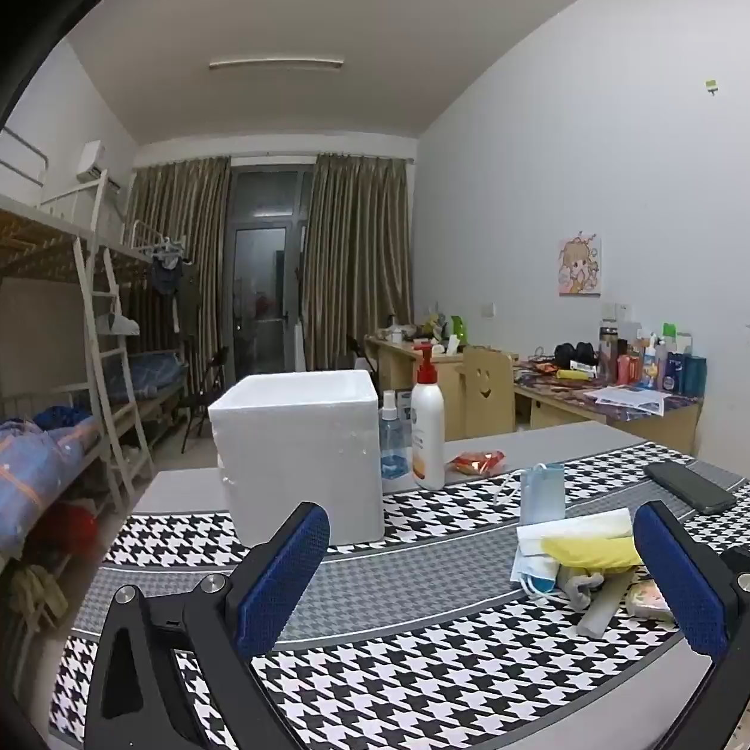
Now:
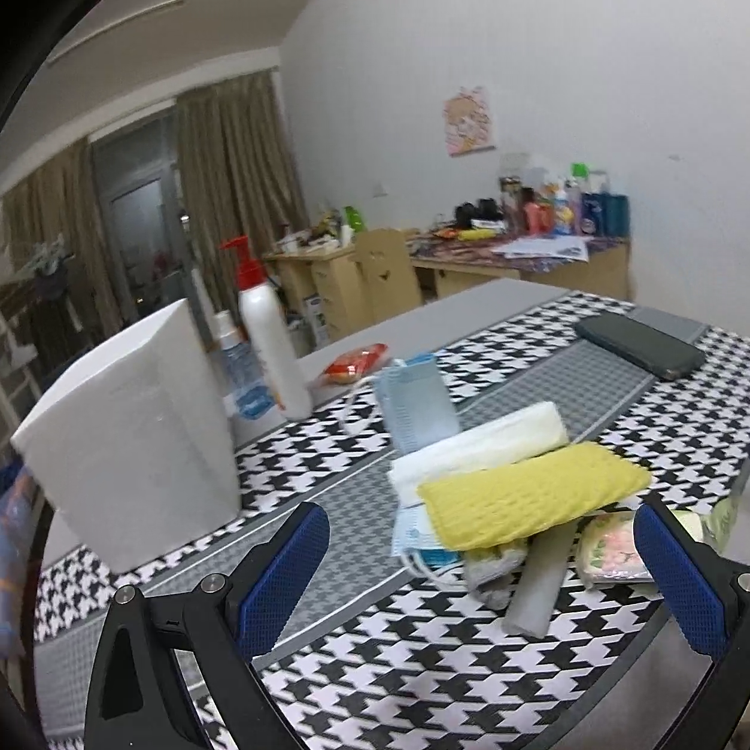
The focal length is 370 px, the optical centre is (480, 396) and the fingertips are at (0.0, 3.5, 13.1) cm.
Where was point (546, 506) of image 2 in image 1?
[616, 556]
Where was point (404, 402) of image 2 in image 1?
[538, 492]
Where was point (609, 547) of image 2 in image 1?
[647, 594]
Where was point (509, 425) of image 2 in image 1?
[598, 517]
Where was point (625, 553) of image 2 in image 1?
[656, 597]
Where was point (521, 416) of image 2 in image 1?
[606, 514]
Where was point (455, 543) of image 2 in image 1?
[563, 562]
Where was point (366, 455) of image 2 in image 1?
[487, 524]
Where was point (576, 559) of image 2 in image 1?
[626, 602]
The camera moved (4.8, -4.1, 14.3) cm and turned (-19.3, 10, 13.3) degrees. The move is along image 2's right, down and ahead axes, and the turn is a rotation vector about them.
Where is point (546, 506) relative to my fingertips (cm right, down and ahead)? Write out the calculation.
Same point in image 1: (616, 556)
Lens distortion: too large to triangulate
Depth ≈ 16.0 cm
Right of the camera ≈ 3.0 cm
Down from the camera ≈ 5.0 cm
From the fingertips = (right, down, depth) - fingertips = (3.0, 5.0, 16.0) - (0.0, 3.5, 13.1) = (3.0, 1.5, 2.9) cm
Between the fingers? no
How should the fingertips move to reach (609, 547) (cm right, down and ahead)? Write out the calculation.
Same point in image 1: (647, 594)
Lens distortion: too large to triangulate
Depth ≈ 17.8 cm
Right of the camera ≈ 6.9 cm
Down from the camera ≈ 8.1 cm
From the fingertips = (right, down, depth) - fingertips = (6.9, 8.1, 17.8) - (0.0, 3.5, 13.1) = (6.9, 4.6, 4.7) cm
Between the fingers? no
